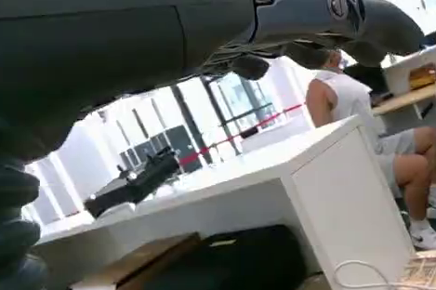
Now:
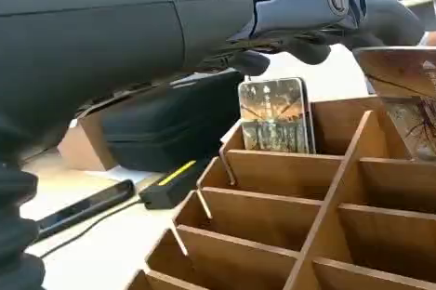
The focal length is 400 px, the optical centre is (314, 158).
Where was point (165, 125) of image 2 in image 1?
out of view
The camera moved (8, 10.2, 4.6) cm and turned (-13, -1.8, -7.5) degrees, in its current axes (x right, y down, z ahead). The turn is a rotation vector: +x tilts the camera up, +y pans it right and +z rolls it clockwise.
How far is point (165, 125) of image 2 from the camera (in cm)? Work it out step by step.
In image 1: out of view, so can't triangulate
Depth ≈ 59.8 cm
